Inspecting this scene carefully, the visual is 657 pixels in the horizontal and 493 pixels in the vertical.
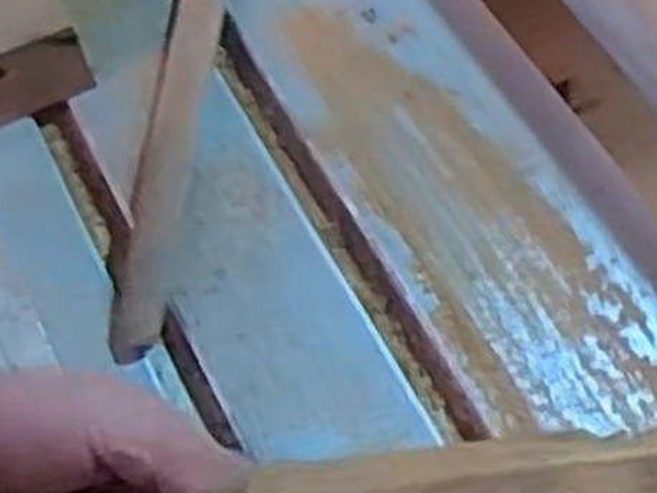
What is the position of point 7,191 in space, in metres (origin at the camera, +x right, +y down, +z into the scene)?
(-0.178, -0.031, 0.627)

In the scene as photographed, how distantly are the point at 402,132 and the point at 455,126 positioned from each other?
3.2 centimetres

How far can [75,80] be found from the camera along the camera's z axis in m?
0.64

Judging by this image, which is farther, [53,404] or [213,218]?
[213,218]

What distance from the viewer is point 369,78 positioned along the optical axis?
25.82 inches

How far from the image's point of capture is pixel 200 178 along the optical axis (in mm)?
617

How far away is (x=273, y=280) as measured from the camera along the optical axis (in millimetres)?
595

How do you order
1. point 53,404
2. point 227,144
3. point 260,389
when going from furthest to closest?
point 227,144, point 260,389, point 53,404

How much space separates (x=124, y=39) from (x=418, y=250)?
0.722ft

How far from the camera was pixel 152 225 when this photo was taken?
612mm

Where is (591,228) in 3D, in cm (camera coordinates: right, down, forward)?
(14.2, -1.0, 60.2)

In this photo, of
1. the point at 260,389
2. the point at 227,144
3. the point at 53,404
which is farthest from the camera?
the point at 227,144

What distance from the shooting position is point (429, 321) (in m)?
0.58

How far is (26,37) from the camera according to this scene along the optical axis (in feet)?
2.00

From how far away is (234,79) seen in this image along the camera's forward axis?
0.67 metres

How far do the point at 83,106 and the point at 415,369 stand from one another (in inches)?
9.69

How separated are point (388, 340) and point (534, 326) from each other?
0.08 meters

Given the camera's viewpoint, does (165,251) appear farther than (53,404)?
Yes

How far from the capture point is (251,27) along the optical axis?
67.2cm

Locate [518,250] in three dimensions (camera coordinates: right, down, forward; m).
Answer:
(0.101, 0.002, 0.590)

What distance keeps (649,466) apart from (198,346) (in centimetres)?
25.9

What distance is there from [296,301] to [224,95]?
144mm
